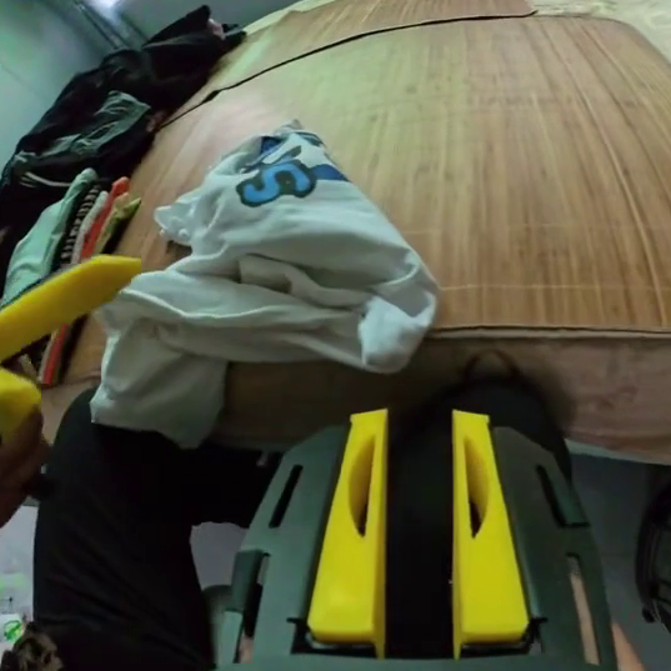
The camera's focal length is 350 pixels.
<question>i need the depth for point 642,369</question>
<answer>20.1cm</answer>
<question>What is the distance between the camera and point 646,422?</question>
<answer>22.0cm</answer>
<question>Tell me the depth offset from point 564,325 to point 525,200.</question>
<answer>6.9cm</answer>
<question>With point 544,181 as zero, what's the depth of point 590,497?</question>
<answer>27.1cm</answer>
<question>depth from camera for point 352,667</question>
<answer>3.7cm</answer>
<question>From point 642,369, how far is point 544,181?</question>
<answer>20.8cm</answer>
